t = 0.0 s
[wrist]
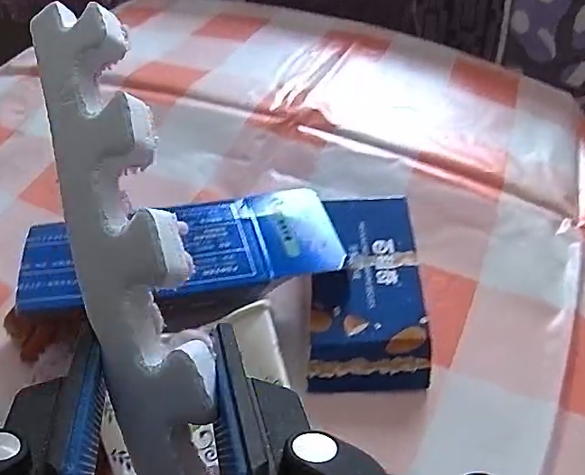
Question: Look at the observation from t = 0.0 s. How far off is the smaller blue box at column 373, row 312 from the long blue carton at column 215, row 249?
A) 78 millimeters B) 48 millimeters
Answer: A

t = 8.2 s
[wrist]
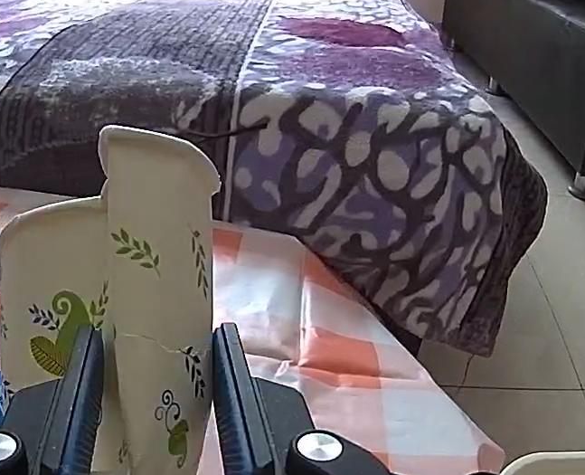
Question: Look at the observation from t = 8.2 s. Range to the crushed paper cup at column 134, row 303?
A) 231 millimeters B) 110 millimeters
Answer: B

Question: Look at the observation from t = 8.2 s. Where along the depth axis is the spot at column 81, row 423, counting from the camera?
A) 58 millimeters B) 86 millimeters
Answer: B

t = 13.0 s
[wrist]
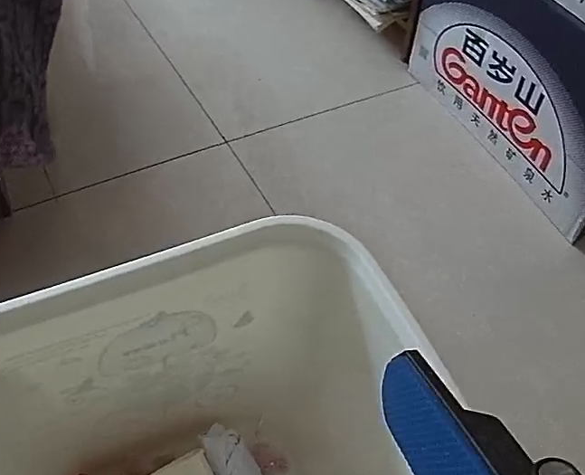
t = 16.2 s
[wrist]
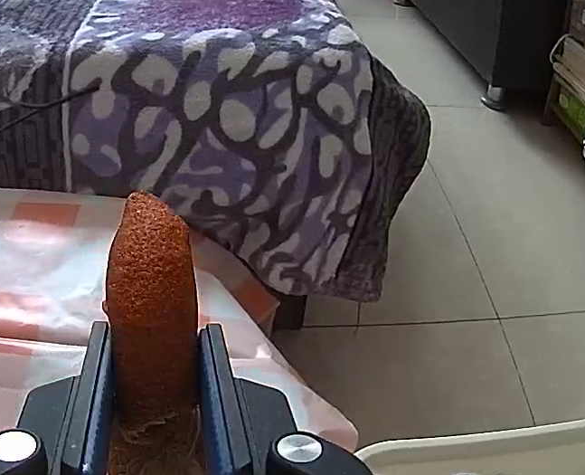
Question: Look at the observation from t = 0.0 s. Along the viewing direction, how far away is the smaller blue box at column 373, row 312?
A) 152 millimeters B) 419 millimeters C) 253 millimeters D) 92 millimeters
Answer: C

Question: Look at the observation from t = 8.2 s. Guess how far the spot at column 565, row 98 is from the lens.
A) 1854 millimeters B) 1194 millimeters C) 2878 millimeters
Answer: B

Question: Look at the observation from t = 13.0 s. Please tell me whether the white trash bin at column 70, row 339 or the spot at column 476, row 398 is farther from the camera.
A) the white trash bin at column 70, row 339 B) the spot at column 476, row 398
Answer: B

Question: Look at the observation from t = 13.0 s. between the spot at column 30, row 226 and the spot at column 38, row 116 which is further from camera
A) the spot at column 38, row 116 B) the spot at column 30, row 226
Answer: B

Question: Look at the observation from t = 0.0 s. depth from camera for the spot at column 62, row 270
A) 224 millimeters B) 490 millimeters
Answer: A

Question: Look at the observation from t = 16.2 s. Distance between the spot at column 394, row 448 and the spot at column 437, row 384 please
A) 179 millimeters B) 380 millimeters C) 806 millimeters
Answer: B

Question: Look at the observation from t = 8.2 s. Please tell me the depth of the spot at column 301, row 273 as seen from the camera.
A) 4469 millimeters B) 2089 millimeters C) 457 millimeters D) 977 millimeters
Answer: C

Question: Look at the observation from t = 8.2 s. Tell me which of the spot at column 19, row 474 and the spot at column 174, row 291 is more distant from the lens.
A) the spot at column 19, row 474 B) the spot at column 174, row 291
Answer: B

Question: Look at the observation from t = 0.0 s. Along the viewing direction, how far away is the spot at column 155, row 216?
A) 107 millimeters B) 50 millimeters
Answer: A

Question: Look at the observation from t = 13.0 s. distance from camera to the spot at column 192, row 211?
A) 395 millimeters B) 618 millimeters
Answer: B

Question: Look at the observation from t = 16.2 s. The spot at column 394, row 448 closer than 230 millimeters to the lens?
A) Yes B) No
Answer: B

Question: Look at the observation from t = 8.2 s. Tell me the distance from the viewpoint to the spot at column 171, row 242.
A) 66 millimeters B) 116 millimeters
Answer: B

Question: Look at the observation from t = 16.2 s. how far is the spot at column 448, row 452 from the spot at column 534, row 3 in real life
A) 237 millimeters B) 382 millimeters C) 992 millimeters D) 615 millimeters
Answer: C

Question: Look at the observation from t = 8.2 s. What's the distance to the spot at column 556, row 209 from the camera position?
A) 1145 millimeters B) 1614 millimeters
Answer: A

